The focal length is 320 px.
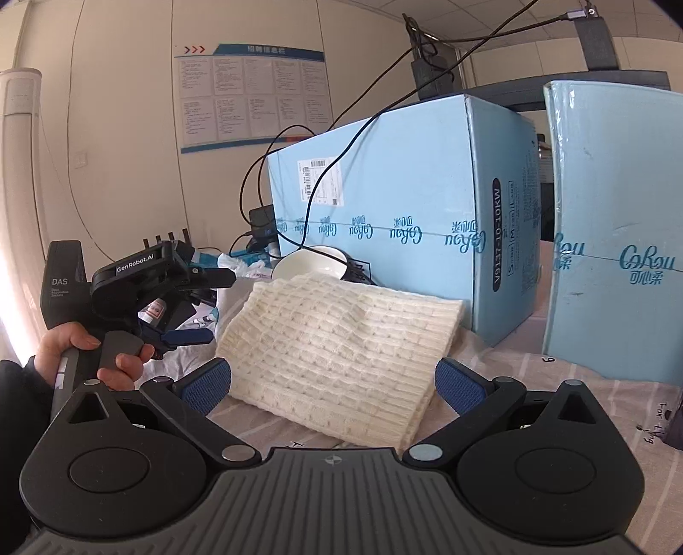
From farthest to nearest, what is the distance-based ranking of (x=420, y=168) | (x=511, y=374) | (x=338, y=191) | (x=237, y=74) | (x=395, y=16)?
(x=395, y=16) → (x=237, y=74) → (x=338, y=191) → (x=420, y=168) → (x=511, y=374)

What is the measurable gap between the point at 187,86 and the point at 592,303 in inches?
86.30

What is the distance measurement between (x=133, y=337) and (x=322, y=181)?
13.70 inches

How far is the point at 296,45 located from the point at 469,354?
2.542m

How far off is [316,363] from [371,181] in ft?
0.753

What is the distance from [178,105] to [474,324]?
204.6 cm

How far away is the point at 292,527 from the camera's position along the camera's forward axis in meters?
0.039

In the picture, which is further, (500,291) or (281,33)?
(281,33)

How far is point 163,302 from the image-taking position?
17.20 inches

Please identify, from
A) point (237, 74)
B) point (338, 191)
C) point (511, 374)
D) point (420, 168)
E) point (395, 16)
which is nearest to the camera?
point (511, 374)

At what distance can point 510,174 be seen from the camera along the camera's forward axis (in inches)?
11.34

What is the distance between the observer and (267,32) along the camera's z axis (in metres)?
1.759

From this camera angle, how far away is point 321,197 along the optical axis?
0.492 metres

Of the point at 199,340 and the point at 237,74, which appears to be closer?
the point at 199,340

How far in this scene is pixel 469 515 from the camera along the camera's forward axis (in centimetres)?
3.8

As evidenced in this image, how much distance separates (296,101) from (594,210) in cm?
231.1

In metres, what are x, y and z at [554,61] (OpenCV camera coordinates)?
(2.543, -2.558, 2.269)

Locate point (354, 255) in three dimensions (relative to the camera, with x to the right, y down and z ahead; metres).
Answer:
(0.032, -0.043, 0.459)

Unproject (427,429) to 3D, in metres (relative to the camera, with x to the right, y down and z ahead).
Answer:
(0.075, 0.112, 0.223)

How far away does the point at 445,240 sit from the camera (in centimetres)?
31.0

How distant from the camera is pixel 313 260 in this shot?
48.4 centimetres

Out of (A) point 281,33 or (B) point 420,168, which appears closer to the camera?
(B) point 420,168

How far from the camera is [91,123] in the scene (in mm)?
1287
